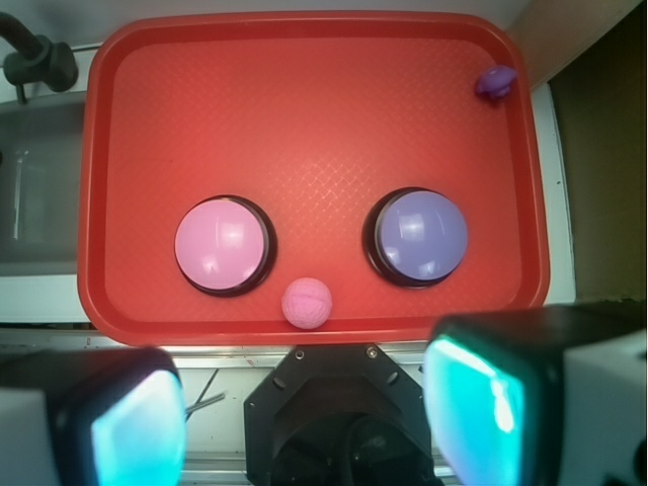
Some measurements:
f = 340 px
distance camera the spot at <169, 268>
[m] Just the number. 0.288
Where along the depth axis is the spot at <396, 265>, counting from the camera in m? Just the number. 0.264
The spot at <608, 91> is how far from the spot at <197, 171> in m? Just the number. 0.362
From where this photo was taken, how far away is the spot at <94, 308> in m? Just the number. 0.265
